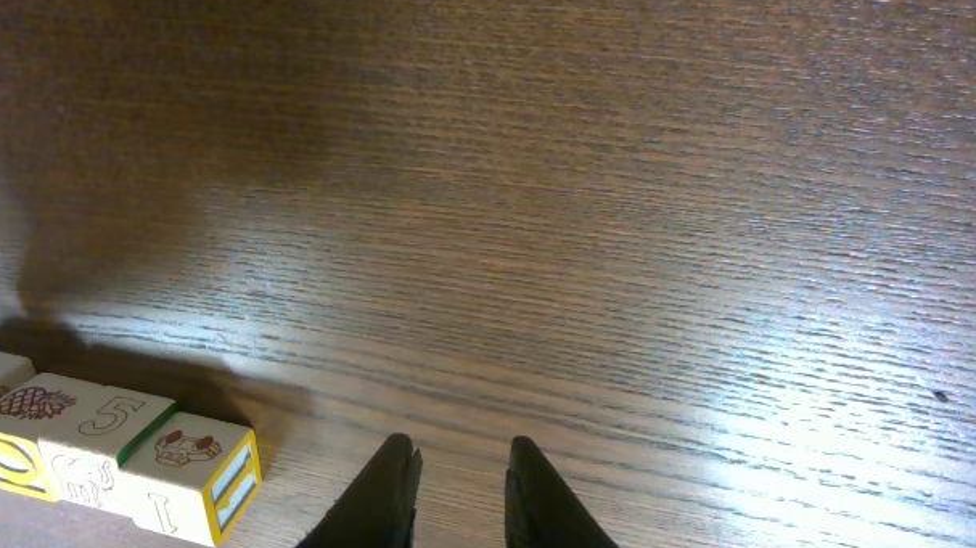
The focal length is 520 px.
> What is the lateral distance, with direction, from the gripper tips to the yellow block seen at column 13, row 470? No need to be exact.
Probably 16 cm left.
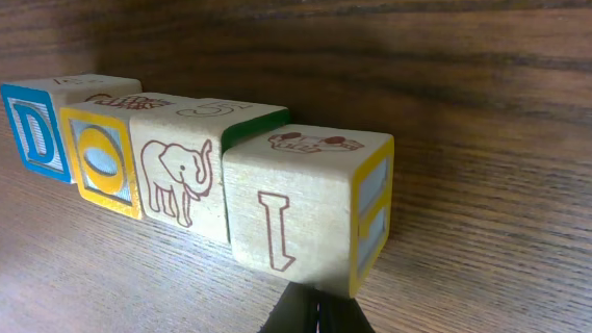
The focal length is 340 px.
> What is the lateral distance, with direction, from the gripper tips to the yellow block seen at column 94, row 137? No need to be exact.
Probably 6 cm left.
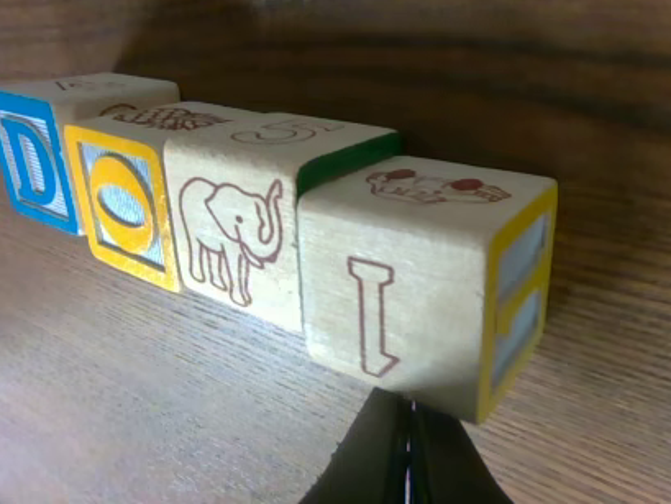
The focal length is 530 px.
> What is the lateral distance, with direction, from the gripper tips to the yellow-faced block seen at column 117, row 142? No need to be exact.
Probably 5 cm left.
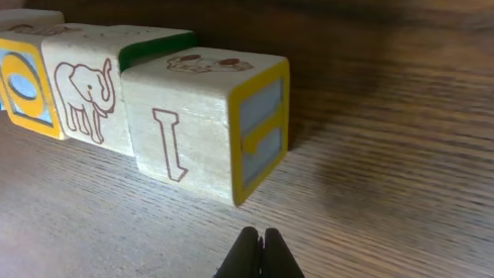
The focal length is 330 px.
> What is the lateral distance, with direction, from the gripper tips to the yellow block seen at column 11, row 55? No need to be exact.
Probably 7 cm left.
